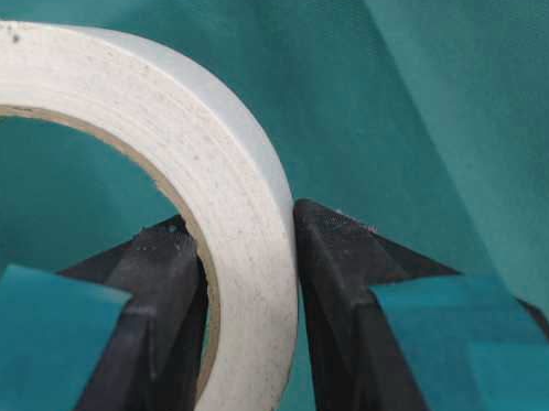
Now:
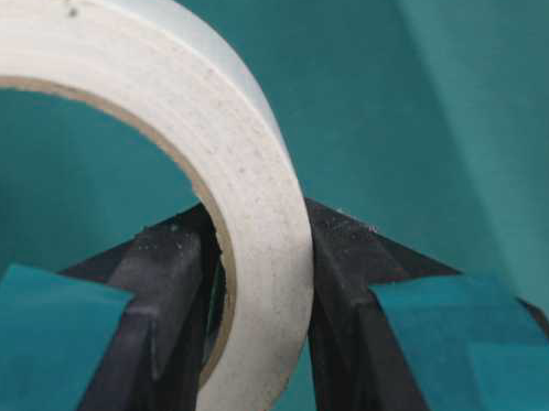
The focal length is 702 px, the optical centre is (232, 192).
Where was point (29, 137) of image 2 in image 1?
[9, 203]
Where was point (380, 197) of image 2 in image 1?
hidden
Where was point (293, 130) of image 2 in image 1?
hidden
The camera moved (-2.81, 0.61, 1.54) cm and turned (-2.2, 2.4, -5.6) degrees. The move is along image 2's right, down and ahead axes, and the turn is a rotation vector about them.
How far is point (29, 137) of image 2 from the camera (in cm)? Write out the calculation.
Match in image 1: (9, 203)
Lens distortion: small
With the camera's turn undone = (9, 203) rotated by (2.2, -2.4, 5.6) degrees = (-23, 152)
Parallax in x = -23 − 29 = -52 px
Pixels from centre = -23 − 232 = -255 px
Depth = (focal length × move right − pixels from centre × move ahead) ÷ parallax = (702 × (-2.81) − (-255) × 1.54) ÷ (-52) = (-1972.62 − (-392.7)) ÷ (-52) = -1579.92 ÷ (-52) = 30.4 cm
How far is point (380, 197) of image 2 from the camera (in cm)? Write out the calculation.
Match in image 1: hidden, so can't triangulate
Depth ≈ 28.1 cm
